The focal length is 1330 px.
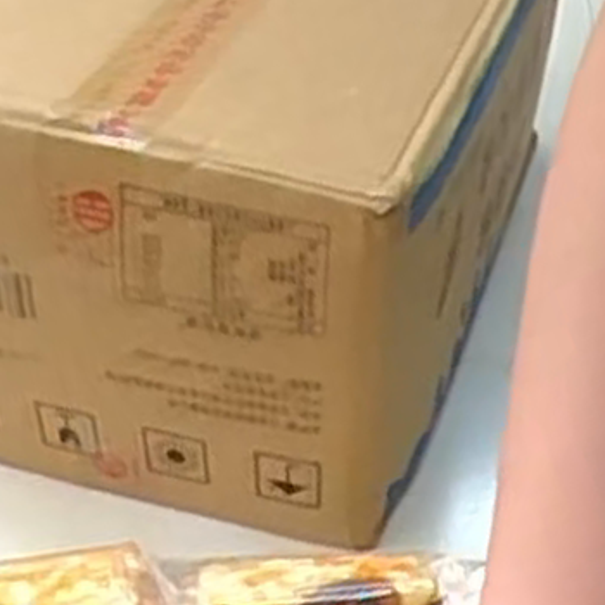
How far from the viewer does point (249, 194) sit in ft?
1.708

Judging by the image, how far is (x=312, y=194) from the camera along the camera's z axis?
51.0cm

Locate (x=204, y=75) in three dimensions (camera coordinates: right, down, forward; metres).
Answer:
(-0.042, -0.098, 0.577)

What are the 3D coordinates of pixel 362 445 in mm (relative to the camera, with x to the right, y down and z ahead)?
(27, 63, 587)

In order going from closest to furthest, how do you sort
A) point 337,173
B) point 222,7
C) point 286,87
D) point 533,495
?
point 533,495 < point 337,173 < point 286,87 < point 222,7

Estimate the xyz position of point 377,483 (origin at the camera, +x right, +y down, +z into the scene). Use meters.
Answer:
(0.035, 0.083, 0.609)

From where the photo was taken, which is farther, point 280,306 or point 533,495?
point 280,306

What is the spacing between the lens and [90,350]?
23.23 inches

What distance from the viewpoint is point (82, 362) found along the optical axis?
1.960ft

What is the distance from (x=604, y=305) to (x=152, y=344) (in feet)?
0.964

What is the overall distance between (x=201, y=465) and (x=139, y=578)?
20.6 cm

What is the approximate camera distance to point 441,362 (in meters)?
0.634

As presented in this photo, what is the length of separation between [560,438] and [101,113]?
0.299 m

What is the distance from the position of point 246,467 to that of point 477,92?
19.8 cm

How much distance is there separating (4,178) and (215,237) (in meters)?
0.096

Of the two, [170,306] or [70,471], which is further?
[70,471]

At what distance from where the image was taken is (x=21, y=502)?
2.223 feet

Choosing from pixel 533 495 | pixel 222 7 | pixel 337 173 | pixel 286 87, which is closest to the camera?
pixel 533 495

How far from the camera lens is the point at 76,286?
57.2 cm

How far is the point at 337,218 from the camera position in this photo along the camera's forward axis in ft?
1.670

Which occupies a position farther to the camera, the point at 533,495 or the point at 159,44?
the point at 159,44

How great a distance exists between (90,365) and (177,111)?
12.3 centimetres

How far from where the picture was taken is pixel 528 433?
0.319m
